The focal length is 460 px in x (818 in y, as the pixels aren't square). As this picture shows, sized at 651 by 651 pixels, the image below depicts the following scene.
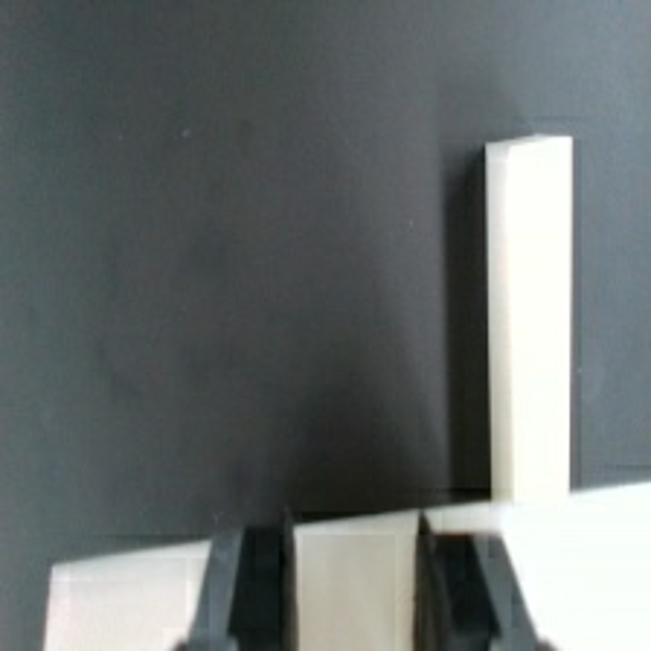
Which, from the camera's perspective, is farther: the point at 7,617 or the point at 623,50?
the point at 7,617

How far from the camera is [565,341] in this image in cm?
16.6

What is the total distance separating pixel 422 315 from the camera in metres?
0.20

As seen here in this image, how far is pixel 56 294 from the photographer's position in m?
0.20

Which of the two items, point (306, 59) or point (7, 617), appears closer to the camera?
point (306, 59)

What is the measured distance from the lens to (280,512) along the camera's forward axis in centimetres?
21.3

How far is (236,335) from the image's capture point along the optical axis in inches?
7.97

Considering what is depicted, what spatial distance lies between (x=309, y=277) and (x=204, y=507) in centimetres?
7.9

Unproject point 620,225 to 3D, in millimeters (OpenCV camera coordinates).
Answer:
(119, -22, 189)

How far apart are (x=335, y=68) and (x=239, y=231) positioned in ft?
0.18

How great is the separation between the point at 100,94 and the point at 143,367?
6.7 centimetres

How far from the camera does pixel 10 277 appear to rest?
0.20 metres

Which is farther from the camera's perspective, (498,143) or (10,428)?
(10,428)

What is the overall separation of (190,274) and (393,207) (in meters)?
0.09

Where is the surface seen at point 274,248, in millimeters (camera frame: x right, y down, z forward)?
(-24, -17, 197)

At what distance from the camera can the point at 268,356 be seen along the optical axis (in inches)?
7.99

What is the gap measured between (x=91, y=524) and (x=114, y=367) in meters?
0.05

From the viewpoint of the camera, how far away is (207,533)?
0.21m

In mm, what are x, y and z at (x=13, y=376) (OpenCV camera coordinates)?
(-144, 14, 209)

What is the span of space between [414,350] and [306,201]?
2.32 inches

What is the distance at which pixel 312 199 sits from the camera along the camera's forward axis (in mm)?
193
